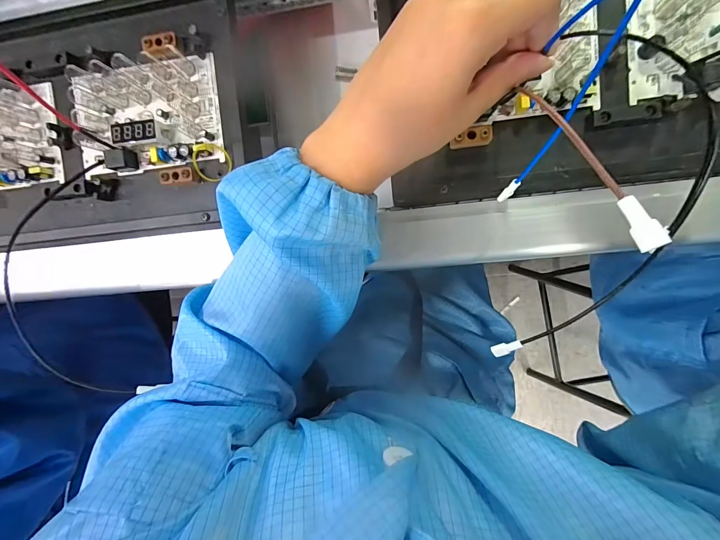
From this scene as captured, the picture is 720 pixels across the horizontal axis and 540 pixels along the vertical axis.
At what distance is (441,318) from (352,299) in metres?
0.256

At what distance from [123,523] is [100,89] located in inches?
12.92

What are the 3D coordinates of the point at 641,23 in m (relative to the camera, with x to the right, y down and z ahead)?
(0.205, -0.180, 0.238)

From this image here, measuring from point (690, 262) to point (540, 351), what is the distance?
0.648 m

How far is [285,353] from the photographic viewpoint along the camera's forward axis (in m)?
0.246

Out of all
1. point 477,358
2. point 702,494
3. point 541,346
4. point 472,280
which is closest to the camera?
point 702,494

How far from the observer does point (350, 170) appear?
17.9 cm

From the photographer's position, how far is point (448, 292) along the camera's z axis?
47.8 centimetres

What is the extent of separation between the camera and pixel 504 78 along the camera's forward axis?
0.175m

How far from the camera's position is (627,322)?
17.89 inches

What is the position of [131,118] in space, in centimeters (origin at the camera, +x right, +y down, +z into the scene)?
(-20.3, -13.5, 29.1)

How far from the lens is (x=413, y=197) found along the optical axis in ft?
0.880

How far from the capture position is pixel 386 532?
0.470 ft

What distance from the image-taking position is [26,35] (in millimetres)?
295

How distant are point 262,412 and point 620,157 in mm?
323

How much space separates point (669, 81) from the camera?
23.8 cm

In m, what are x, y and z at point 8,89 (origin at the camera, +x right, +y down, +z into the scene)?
(-0.317, -0.162, 0.294)

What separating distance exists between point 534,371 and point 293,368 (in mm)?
957

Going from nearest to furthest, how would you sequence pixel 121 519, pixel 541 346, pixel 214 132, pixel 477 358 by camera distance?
1. pixel 121 519
2. pixel 214 132
3. pixel 477 358
4. pixel 541 346

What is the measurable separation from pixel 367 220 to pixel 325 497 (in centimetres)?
15.1

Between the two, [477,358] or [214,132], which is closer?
[214,132]

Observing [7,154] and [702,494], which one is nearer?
[702,494]

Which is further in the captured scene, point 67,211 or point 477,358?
point 477,358
